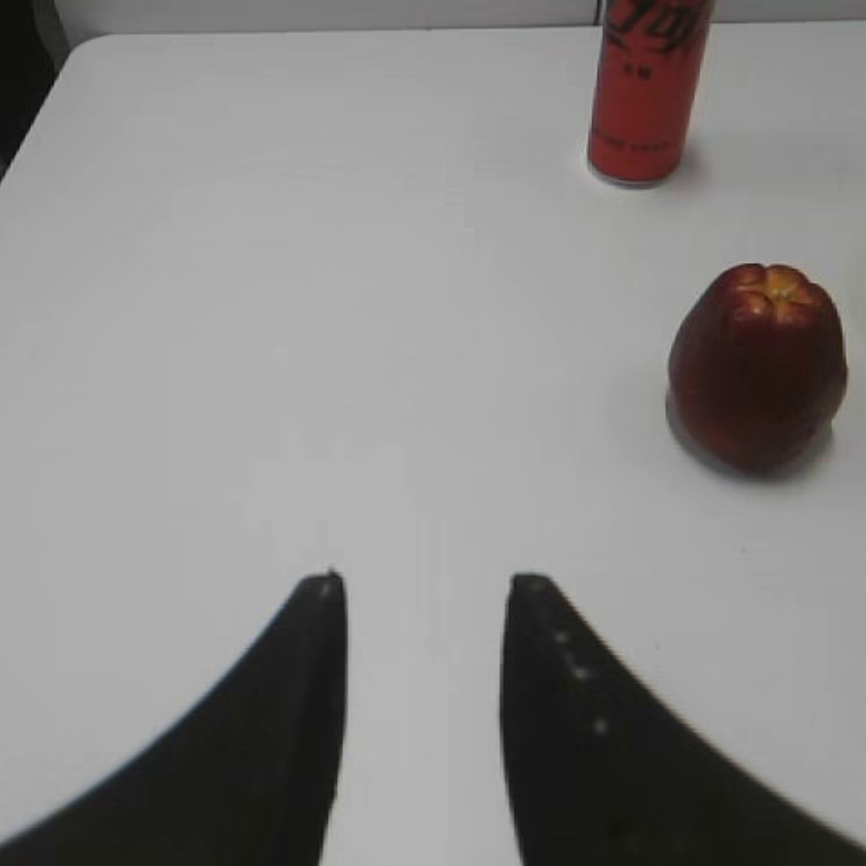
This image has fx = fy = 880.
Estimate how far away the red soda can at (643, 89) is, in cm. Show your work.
True span ≈ 5.2 cm
Endpoints: (596, 84), (694, 95)
Span in pixels = √((694 − 596)² + (95 − 84)²) = 99 px
Distance = focal length × true span ÷ span in pixels = 880 × 5.2 ÷ 99 = 46.2 cm
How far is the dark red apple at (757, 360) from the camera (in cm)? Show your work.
True span ≈ 9.0 cm
Endpoints: (753, 477), (762, 264)
Span in pixels = √((762 − 753)² + (477 − 264)²) = 213 px
Distance = focal length × true span ÷ span in pixels = 880 × 9.0 ÷ 213 = 37.2 cm
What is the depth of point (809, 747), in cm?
31.6
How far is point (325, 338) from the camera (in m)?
0.439
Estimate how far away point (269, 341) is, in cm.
43.8
